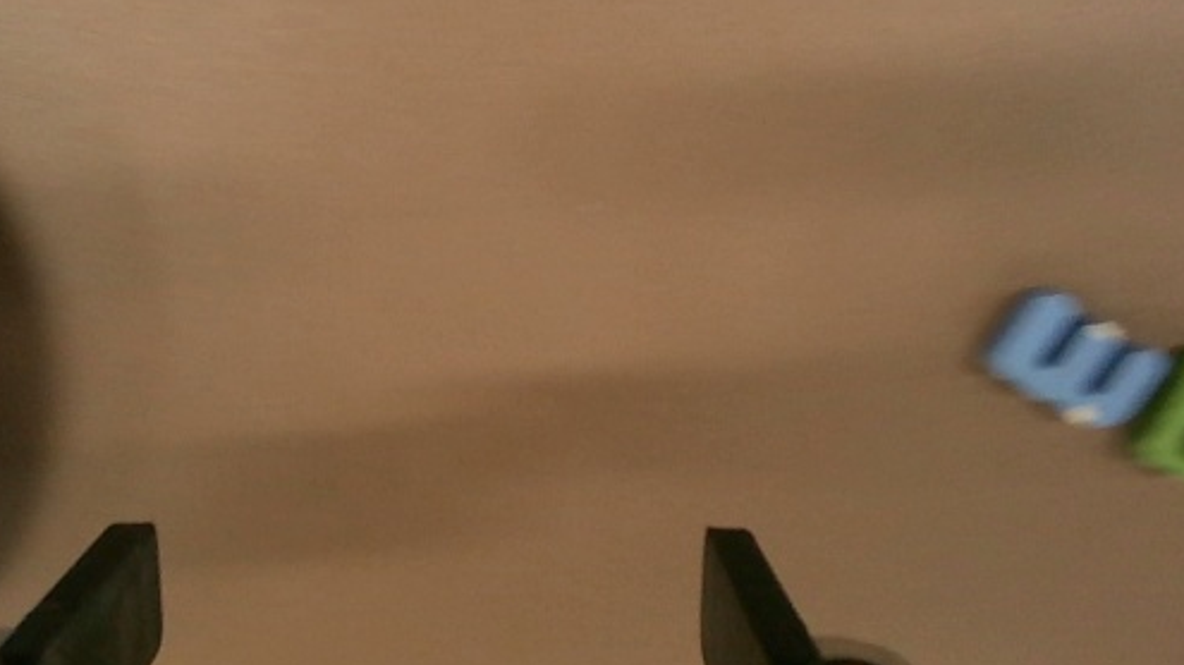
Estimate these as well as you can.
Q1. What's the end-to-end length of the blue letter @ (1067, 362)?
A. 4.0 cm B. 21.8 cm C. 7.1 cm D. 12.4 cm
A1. A. 4.0 cm

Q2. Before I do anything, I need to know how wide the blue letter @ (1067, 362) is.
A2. 2.3 cm.

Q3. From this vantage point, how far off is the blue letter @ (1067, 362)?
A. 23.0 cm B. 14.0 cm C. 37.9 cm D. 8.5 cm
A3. A. 23.0 cm

